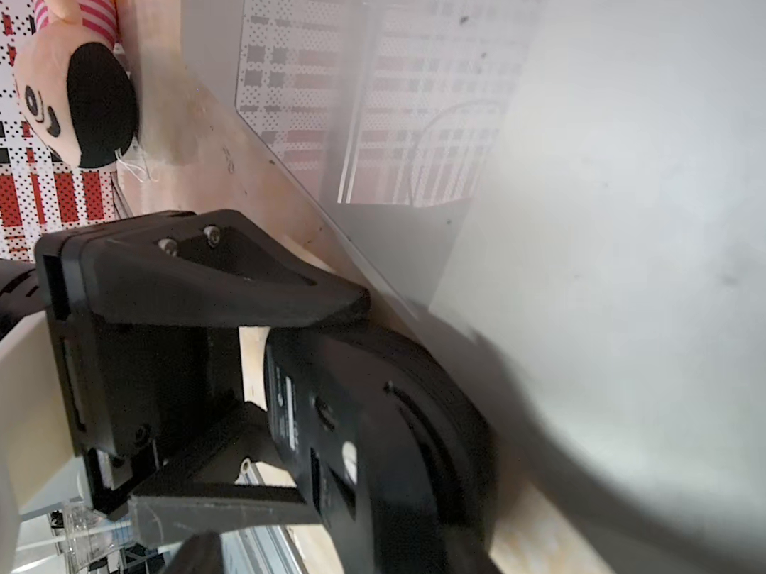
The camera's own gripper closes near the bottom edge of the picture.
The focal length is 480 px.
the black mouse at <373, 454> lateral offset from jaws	right 1.0 centimetres
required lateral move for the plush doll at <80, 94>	left
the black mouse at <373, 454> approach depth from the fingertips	1.7 centimetres
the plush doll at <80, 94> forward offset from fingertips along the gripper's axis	36.5 centimetres
